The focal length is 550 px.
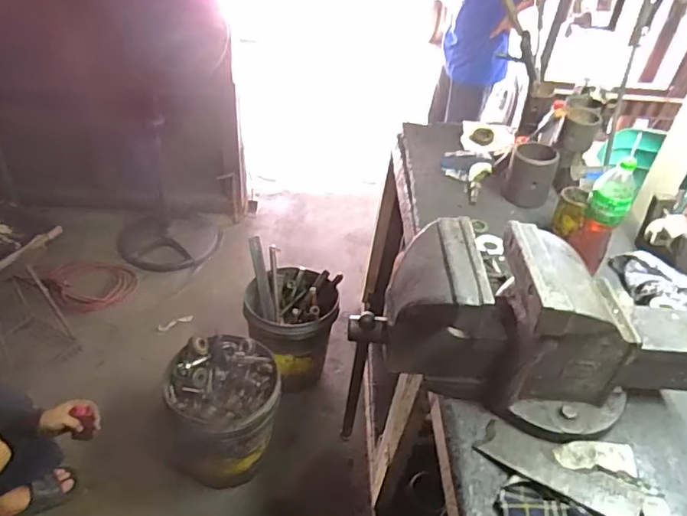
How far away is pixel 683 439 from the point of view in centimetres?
91.2

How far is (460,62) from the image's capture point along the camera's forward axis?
2396mm

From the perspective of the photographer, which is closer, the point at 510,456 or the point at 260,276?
the point at 510,456

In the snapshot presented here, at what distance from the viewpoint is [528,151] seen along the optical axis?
1367mm

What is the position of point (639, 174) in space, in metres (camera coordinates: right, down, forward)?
(0.873, -0.244, 1.608)

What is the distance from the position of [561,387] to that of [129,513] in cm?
134.7

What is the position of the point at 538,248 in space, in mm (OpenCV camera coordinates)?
(295, -14, 822)

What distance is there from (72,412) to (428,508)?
0.888 meters

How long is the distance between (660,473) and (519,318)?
1.062ft

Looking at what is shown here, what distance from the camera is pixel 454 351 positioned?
84.4 centimetres

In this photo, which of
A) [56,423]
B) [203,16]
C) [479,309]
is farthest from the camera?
[203,16]

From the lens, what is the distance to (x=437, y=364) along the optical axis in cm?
86.1

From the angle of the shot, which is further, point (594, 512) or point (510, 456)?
point (510, 456)

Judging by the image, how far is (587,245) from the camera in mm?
1167

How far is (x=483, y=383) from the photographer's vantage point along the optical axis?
909mm

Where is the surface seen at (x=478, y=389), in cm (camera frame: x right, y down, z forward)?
(22.7, 22.0, 91.6)

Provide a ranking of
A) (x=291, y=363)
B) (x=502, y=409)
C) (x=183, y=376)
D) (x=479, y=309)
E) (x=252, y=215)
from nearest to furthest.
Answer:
(x=479, y=309), (x=502, y=409), (x=183, y=376), (x=291, y=363), (x=252, y=215)

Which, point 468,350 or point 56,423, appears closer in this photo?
point 468,350

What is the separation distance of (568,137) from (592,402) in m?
0.716

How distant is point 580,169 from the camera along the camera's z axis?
143.8 centimetres

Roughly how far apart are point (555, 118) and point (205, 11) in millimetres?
1419

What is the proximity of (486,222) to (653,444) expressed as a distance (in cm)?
61.5

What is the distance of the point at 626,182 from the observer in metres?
1.084
